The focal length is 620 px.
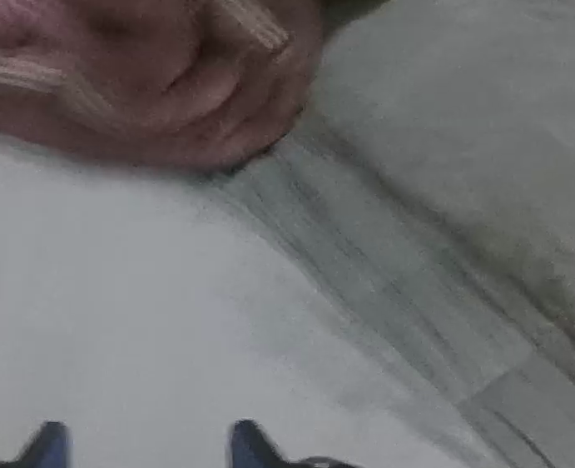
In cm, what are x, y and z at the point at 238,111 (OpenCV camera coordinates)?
(-5.1, -13.5, 67.3)

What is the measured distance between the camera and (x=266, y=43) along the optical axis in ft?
2.08

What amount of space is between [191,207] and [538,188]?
0.32 metres

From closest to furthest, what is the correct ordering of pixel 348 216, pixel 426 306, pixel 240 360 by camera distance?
pixel 240 360 < pixel 426 306 < pixel 348 216

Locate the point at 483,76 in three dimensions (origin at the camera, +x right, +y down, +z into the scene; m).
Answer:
(0.195, -0.152, 0.567)

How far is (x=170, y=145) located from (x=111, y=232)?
0.21 meters

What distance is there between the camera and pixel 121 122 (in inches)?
22.70

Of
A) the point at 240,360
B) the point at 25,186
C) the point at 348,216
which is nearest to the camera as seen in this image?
the point at 240,360

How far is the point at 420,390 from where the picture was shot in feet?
1.45

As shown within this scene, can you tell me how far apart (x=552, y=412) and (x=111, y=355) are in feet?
1.05

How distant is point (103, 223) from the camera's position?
1.457 feet

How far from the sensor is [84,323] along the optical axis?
0.32 m

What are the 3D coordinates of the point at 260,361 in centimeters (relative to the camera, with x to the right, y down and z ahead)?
(-1.5, 7.8, 37.6)

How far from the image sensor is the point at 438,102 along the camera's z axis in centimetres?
58.0

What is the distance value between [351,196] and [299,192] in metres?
0.06

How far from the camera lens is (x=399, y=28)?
2.120 ft

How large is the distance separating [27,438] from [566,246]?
1.358ft

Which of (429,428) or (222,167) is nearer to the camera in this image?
(429,428)

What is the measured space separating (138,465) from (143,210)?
0.30 metres

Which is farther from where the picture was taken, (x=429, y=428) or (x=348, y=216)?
(x=348, y=216)

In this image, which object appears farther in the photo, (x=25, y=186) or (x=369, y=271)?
(x=369, y=271)

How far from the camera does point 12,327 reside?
277 mm

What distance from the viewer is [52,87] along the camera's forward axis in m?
0.52
